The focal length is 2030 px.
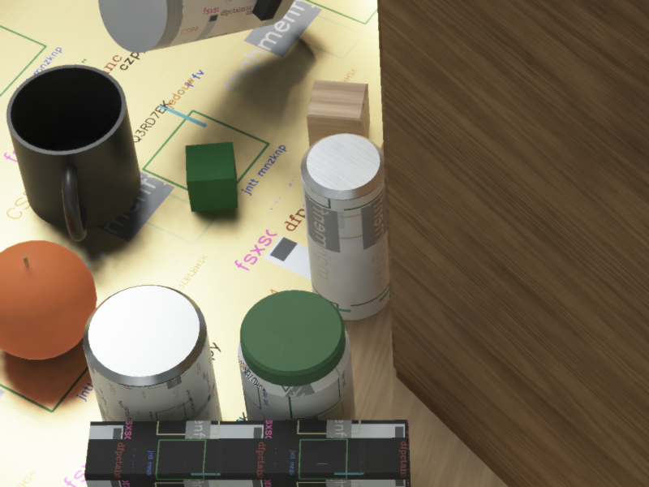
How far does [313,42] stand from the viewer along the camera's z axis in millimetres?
1491

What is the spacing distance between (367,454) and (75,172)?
30.3 centimetres

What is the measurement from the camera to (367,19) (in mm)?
1502

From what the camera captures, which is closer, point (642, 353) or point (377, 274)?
point (642, 353)

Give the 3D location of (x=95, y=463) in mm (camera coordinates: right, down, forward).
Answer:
(-133, 128, 1177)

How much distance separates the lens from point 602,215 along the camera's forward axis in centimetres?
96.7

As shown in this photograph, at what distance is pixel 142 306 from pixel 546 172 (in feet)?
1.052

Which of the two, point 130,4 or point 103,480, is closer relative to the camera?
point 103,480

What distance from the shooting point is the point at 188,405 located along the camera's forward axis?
1214 mm

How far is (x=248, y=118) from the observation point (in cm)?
144.9

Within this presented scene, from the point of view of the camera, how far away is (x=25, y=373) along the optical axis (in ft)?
4.337

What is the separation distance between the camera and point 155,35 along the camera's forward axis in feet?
4.423

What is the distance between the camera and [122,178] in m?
1.378

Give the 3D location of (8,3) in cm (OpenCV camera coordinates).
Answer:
(-23.9, -18.1, 153.2)

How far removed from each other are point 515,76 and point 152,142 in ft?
1.712

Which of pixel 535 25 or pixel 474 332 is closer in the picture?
pixel 535 25

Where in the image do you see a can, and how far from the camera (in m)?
(347, 223), 1.247 m

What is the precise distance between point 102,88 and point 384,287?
244 millimetres
